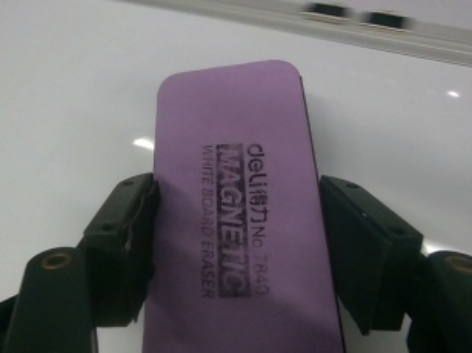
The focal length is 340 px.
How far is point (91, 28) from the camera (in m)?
0.183
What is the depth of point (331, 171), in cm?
12.8
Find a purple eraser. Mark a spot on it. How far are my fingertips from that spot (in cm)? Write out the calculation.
Where the fingertips would meet: at (228, 203), depth ~ 11.2 cm
Purple eraser: at (242, 312), depth ~ 7.8 cm
Forward = object depth - fingertip depth = 7.8 - 11.2 = -3.4 cm
Right of the fingertips ~ 0.0 cm
Down from the fingertips ~ 2.3 cm
Total distance = sqrt(forward**2 + right**2 + down**2) = sqrt((-3.4)**2 + 0.0**2 + 2.3**2) = 4.1 cm
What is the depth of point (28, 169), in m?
0.154
